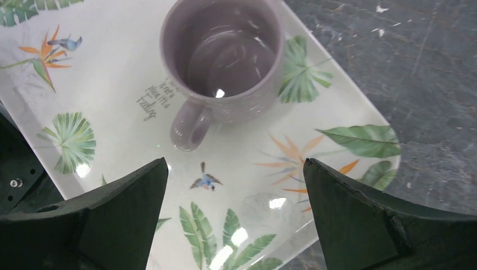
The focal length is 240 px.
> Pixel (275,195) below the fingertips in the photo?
yes
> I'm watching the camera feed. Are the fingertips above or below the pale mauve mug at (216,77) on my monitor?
below
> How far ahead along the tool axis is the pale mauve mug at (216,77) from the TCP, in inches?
4.7 in
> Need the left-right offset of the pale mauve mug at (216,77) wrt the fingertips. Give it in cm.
left 2.0 cm
